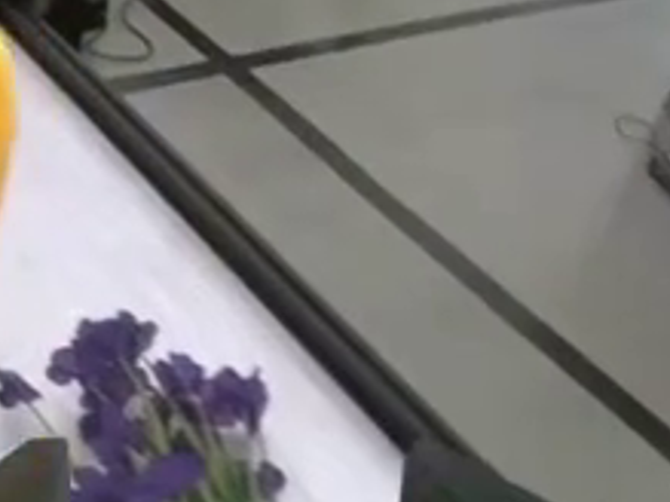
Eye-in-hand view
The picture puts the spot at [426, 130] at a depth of 2.50 m.
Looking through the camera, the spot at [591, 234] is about 2.33 m away.
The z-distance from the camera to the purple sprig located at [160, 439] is 0.44 m.
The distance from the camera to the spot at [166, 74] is 2.44 m.
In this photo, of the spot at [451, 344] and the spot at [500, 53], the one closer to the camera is the spot at [451, 344].
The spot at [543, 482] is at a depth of 1.71 m.
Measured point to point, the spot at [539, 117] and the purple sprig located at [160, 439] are 2.36 m apart.
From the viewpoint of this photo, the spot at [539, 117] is 2.69 m away.
